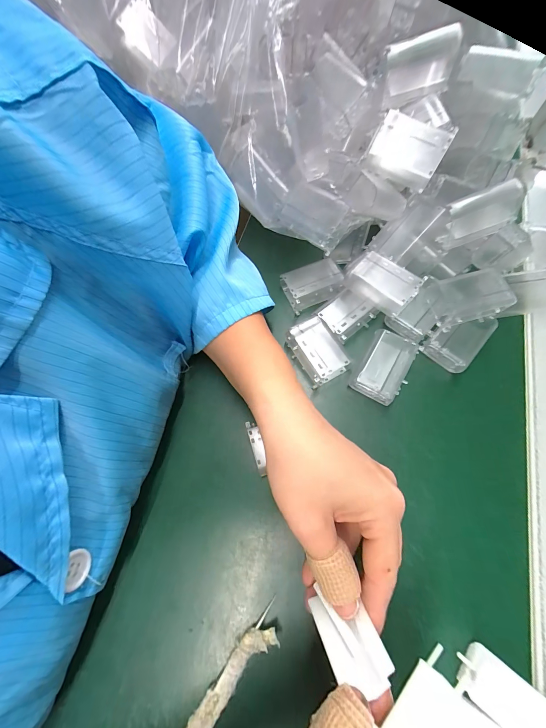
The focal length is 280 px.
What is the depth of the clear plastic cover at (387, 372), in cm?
24.8
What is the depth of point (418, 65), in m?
0.224
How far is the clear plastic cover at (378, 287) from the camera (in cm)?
25.3
